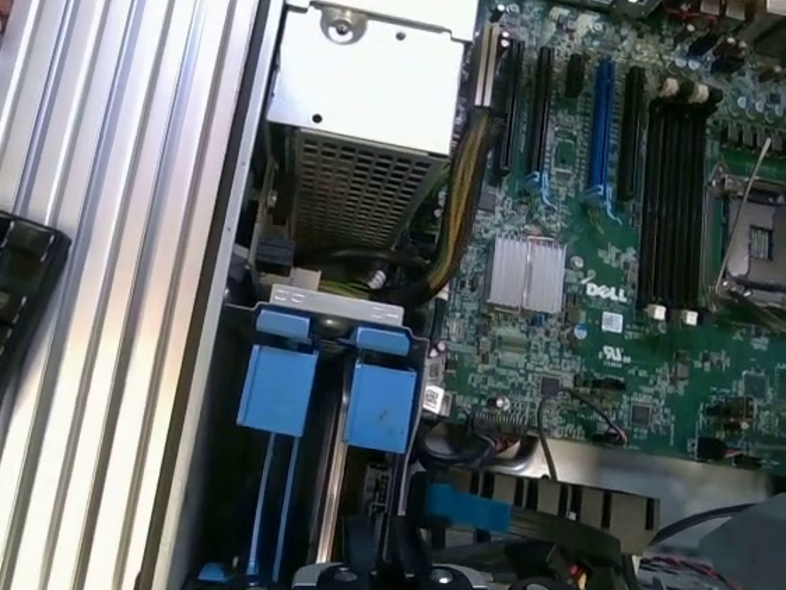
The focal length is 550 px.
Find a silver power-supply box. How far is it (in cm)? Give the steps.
Location: (364, 97)
Endpoints: (273, 93), (454, 125)
Apparent size = sqrt((454 - 273)^2 + (125 - 93)^2) = 184 px
True size ≈ 6.1 cm
Distance = focal length * true size / apparent size = 550 * 6.1 / 184 = 18.2 cm
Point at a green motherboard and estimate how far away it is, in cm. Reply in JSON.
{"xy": [672, 369], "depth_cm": 33.1}
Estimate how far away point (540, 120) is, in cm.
34.5
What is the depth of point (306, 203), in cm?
24.2
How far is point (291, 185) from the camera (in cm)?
21.6
